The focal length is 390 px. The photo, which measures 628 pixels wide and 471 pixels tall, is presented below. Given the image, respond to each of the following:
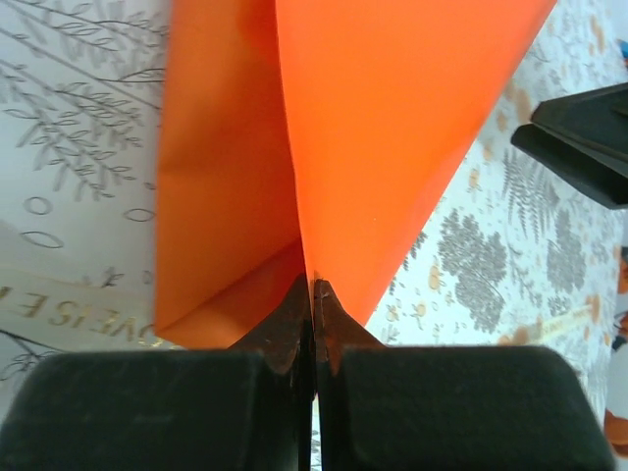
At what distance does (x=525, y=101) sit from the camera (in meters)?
0.387

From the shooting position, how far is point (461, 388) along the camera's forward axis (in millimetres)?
32

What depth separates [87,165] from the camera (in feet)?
0.441

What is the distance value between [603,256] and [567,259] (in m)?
0.178

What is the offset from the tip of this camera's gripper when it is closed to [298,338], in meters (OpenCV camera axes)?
(-0.004, 0.004, -0.063)

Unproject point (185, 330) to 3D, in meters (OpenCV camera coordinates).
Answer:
(-0.051, 0.038, 0.156)

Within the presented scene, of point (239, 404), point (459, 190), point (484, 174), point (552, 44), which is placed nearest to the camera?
point (239, 404)

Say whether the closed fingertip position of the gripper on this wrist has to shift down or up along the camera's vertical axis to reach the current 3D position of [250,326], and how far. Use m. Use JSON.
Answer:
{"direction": "down", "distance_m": 0.020}

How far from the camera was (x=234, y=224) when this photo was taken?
0.167m

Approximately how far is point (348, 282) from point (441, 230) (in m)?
0.121

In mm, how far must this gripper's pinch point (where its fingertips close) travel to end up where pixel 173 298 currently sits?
57

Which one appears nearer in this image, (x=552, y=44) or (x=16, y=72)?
(x=16, y=72)

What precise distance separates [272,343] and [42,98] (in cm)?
11.4

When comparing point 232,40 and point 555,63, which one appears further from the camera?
point 555,63

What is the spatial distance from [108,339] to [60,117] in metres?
0.079

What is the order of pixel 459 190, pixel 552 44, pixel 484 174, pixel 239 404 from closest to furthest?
1. pixel 239 404
2. pixel 459 190
3. pixel 484 174
4. pixel 552 44

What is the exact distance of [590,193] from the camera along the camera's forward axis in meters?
0.248

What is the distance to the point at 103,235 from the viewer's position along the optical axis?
138mm

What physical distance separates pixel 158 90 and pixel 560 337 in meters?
0.515

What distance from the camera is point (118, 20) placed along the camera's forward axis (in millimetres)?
140

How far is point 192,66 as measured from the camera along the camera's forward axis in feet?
0.514

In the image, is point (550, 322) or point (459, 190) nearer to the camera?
point (459, 190)

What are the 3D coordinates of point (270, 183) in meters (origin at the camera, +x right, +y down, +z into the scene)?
(-0.018, -0.024, 0.176)

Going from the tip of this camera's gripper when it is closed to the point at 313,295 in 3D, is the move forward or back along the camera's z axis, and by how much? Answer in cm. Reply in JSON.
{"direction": "back", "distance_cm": 2.8}

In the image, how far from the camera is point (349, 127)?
0.663ft

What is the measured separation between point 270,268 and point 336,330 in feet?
0.293

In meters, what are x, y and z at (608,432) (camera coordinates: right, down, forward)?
(0.506, 0.332, 0.646)
